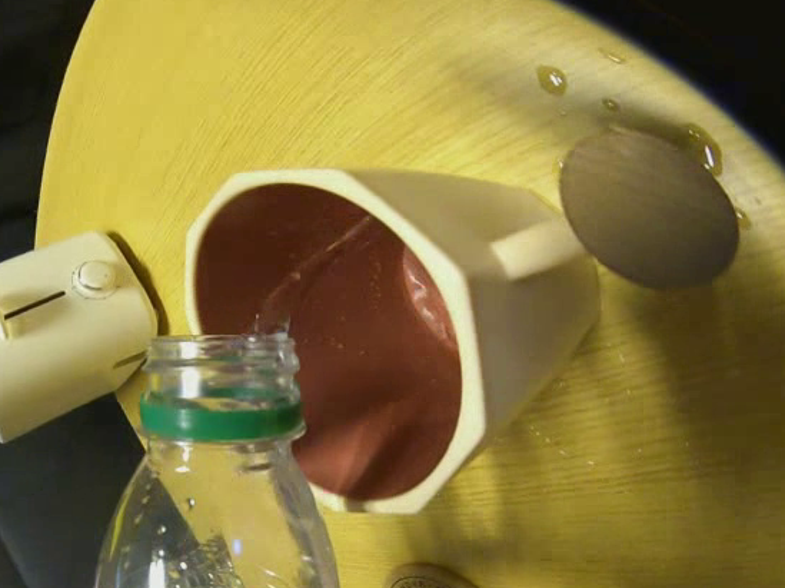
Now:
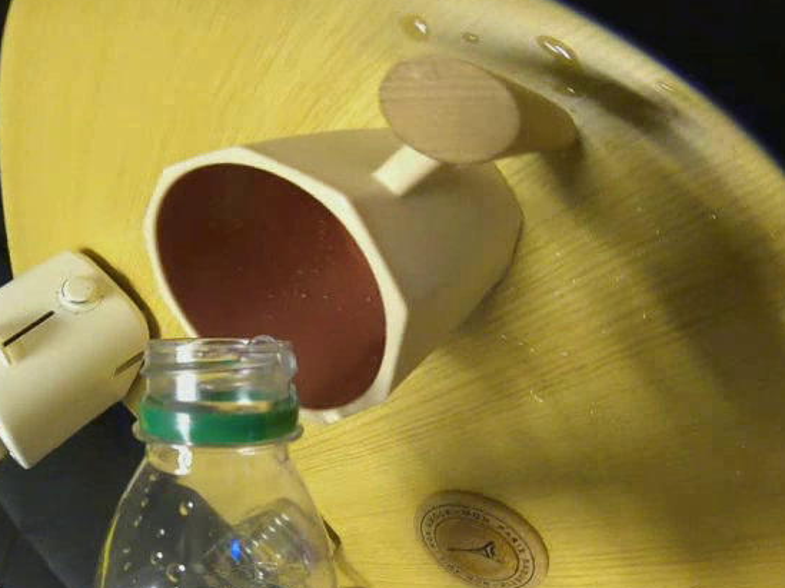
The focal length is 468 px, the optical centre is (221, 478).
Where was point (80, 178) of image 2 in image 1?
[130, 158]
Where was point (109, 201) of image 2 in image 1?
[152, 188]
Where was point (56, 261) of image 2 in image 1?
[80, 239]
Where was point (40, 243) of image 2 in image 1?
[69, 218]
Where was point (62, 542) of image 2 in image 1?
[19, 521]
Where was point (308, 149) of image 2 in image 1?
[413, 192]
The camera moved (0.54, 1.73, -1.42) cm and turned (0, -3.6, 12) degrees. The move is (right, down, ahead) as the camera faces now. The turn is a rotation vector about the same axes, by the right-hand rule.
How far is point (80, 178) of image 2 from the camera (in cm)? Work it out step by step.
Match in image 1: (130, 158)
Lens distortion: too large to triangulate
Estimated depth ≈ 27.6 cm
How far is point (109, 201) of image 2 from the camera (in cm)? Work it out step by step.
Match in image 1: (152, 188)
Lens distortion: too large to triangulate
Estimated depth ≈ 28.1 cm
